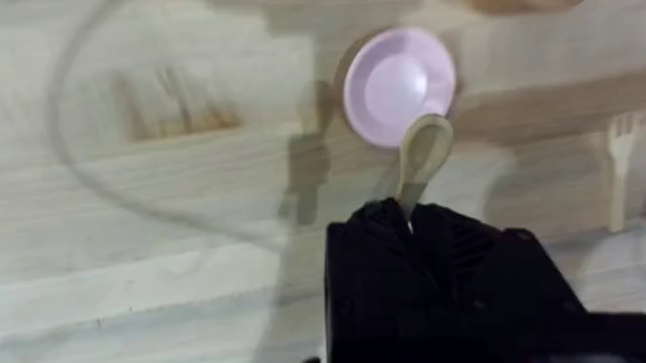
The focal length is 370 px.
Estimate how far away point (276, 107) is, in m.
0.259
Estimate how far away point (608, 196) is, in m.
0.328
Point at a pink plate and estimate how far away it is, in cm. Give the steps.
Position in the image: (400, 79)
Endpoints: (348, 117), (446, 51)
Apparent size = sqrt((446 - 348)^2 + (117 - 51)^2) = 118 px
Real size ≈ 8.1 cm
Distance from the camera = focal length * real size / apparent size = 370 * 8.1 / 118 = 25.4 cm
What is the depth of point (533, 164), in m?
0.306
